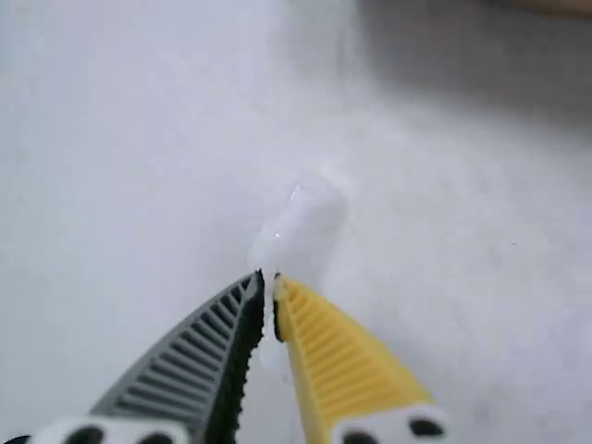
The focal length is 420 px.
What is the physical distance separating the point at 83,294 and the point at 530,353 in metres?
0.221

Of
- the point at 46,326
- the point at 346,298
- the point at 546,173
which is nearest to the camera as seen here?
the point at 546,173

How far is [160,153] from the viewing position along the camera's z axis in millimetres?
192

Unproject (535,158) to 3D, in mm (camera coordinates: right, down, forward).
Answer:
(78, -21, 138)

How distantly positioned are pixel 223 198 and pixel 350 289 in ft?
0.224

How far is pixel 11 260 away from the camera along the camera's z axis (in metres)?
0.250

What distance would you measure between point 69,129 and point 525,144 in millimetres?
202

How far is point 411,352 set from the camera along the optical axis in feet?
0.563

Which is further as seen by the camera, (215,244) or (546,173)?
(215,244)

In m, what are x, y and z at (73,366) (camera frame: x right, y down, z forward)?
(-0.136, 0.087, 0.254)

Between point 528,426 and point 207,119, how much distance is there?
179mm

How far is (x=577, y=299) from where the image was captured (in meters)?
0.144

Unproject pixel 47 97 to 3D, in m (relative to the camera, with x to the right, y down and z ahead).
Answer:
(-0.124, -0.063, 0.209)

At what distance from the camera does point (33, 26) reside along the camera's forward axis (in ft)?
0.659

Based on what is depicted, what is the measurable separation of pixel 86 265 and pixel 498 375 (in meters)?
0.207

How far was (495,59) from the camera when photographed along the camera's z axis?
0.135m

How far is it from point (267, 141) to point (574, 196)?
0.365 ft

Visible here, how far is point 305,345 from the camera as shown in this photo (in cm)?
10.6

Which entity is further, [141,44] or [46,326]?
[46,326]

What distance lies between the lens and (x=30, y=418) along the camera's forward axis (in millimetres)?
286

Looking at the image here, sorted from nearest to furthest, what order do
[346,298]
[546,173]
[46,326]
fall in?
1. [546,173]
2. [346,298]
3. [46,326]

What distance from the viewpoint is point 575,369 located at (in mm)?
150

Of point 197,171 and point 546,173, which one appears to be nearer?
point 546,173
